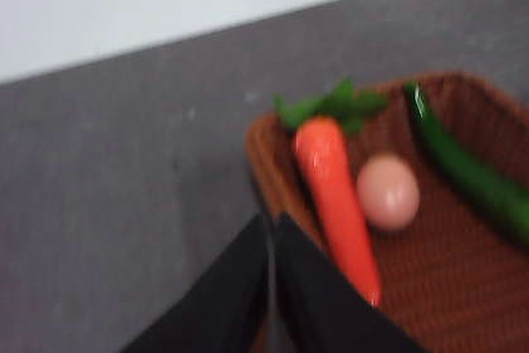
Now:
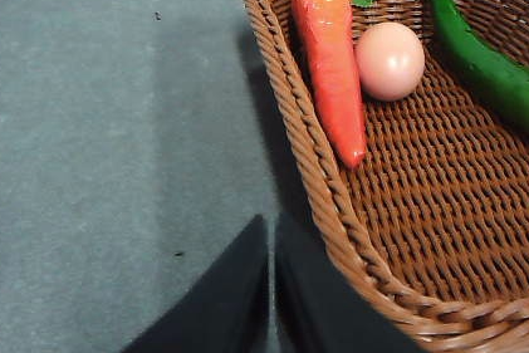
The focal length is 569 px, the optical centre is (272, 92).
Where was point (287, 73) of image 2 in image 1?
hidden
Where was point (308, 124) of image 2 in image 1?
hidden
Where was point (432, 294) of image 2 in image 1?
out of view
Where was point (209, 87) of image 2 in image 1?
hidden
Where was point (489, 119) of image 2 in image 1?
[486, 232]
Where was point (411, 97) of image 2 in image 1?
[414, 220]
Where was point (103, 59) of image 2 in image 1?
[136, 226]
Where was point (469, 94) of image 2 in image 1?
[465, 207]
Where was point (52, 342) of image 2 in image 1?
out of view
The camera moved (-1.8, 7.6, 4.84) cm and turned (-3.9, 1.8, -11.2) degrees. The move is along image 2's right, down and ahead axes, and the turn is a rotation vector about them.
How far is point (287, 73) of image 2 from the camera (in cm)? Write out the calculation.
Match in image 1: hidden, so can't triangulate
Depth ≈ 28.1 cm
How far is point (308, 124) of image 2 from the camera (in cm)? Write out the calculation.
Match in image 1: hidden, so can't triangulate
Depth ≈ 24.8 cm
